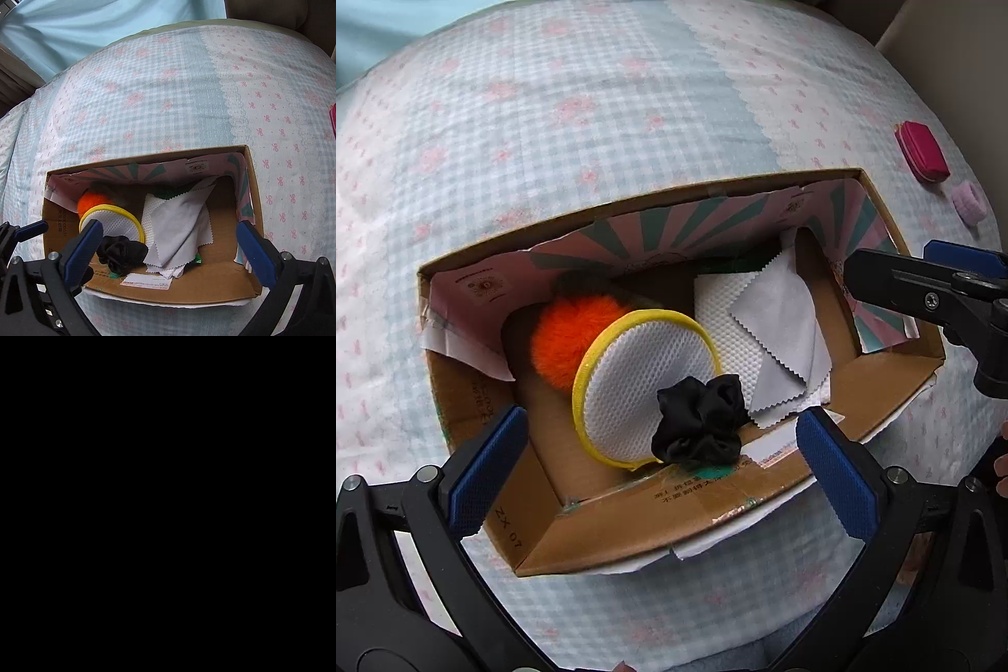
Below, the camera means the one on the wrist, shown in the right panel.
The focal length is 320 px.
The orange pompom at <566, 342> lies at roughly 0.176 metres from the camera.
The black scrunchie at <700, 419> lies at roughly 0.178 metres from the camera.
The surface at <785, 273> lies at roughly 0.217 metres from the camera.
The surface at <498, 480> lies at roughly 0.085 metres from the camera.
The surface at <518, 410> lies at roughly 0.102 metres from the camera.
The surface at <602, 443> lies at roughly 0.180 metres from the camera.
The distance from the camera to the surface at <891, 243> is 0.195 metres.
The camera sees the surface at <587, 544> at a depth of 0.139 metres.
